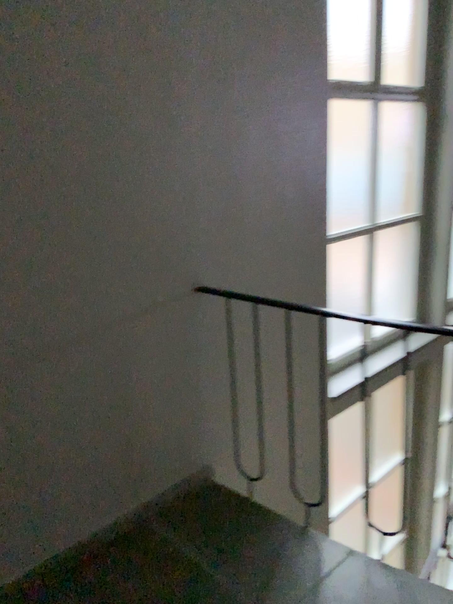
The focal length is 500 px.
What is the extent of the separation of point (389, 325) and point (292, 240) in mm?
625

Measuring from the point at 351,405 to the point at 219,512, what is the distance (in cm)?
153

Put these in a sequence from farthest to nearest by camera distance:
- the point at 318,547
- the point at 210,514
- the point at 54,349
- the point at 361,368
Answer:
1. the point at 361,368
2. the point at 210,514
3. the point at 318,547
4. the point at 54,349

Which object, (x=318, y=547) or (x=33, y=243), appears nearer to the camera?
(x=33, y=243)

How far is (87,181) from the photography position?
5.53ft

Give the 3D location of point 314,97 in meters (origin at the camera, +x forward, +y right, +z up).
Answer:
(2.42, 0.42, 0.96)

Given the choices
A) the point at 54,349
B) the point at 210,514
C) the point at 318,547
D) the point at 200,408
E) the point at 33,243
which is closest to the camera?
the point at 33,243

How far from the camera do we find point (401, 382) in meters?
4.27

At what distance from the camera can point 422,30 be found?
370 centimetres

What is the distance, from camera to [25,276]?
159 cm

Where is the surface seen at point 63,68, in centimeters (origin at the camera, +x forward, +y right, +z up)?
(157, -51, 71)

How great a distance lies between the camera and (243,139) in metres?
2.14

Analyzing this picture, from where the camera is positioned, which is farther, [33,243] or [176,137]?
[176,137]

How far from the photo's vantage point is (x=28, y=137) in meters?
1.53

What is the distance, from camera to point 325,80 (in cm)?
246

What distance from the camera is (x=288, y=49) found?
87.9 inches

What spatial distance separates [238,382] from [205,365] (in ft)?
0.76

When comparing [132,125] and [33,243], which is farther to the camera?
[132,125]

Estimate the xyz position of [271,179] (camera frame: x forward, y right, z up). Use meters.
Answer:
(2.30, 0.21, 0.53)

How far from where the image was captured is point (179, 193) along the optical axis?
1959mm

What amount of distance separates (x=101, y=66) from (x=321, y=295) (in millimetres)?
1587

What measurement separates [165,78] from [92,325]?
36.8 inches

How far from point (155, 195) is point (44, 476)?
3.54 ft
